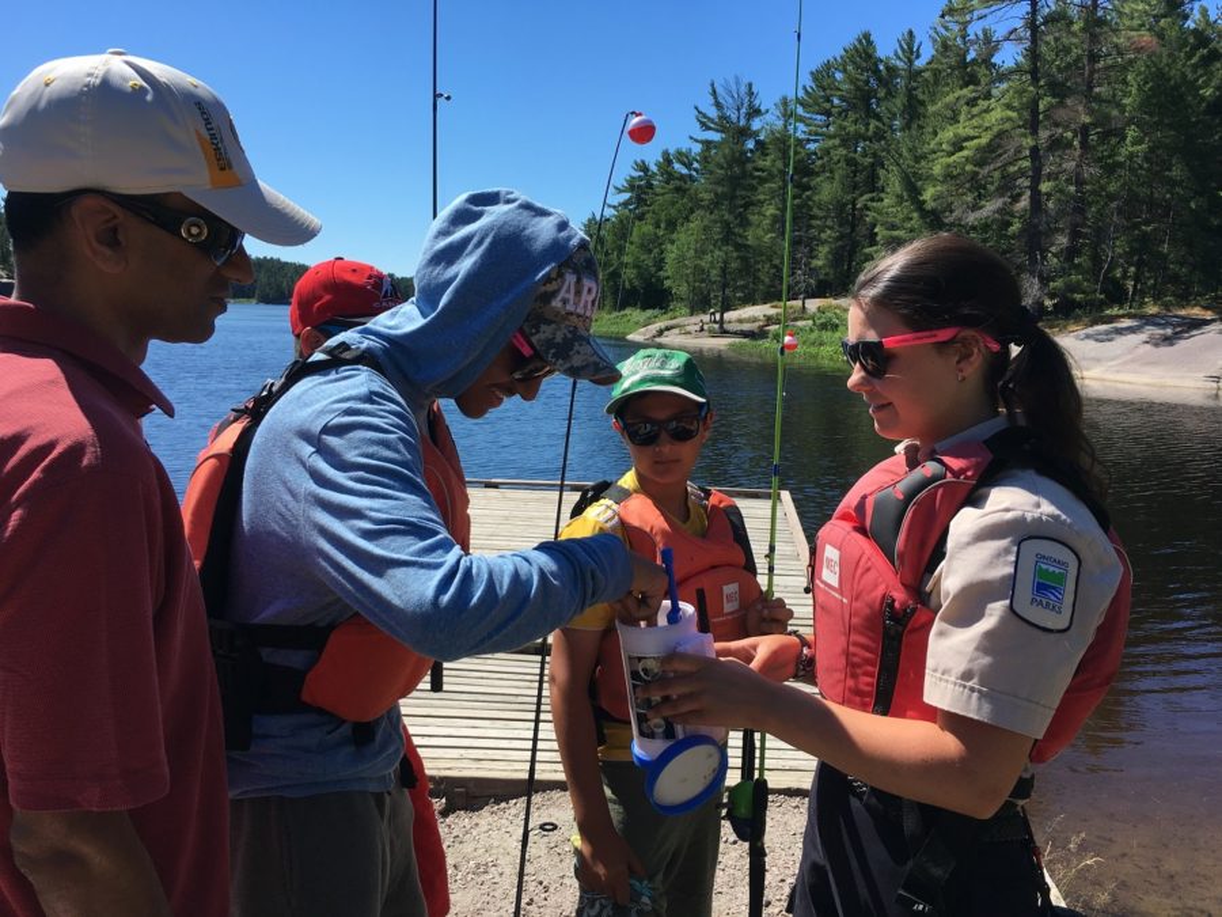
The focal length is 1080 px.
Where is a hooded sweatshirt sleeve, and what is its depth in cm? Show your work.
Position in the image: (393, 534)
Endpoints: (251, 461), (566, 621)
Size in pixels = √((566 − 251)² + (621 − 461)²) = 353 px
Actual size ≈ 40.3 cm
Depth = focal length × actual size / size in pixels = 1080 × 40.3 / 353 = 123.3 cm
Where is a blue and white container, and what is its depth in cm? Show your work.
Position in the image: (660, 738)
Endpoints: (663, 602), (684, 811)
Size in pixels = √((684 − 663)² + (811 − 602)²) = 210 px
Actual size ≈ 27.8 cm
Depth = focal length × actual size / size in pixels = 1080 × 27.8 / 210 = 143.0 cm
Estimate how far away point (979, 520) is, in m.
1.305
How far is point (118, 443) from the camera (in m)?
1.057
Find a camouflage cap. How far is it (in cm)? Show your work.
Position in the image: (570, 319)
Endpoints: (562, 261), (577, 378)
Size in pixels = √((577 − 562)² + (378 − 261)²) = 118 px
Actual size ≈ 16.5 cm
Depth = focal length × actual size / size in pixels = 1080 × 16.5 / 118 = 151.0 cm
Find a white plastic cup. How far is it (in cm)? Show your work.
Position in the image: (649, 670)
Endpoints: (655, 757), (664, 601)
Size in pixels = √((664 − 655)² + (757 − 601)²) = 156 px
Actual size ≈ 20.6 cm
Depth = focal length × actual size / size in pixels = 1080 × 20.6 / 156 = 142.6 cm
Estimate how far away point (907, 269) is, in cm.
149.6
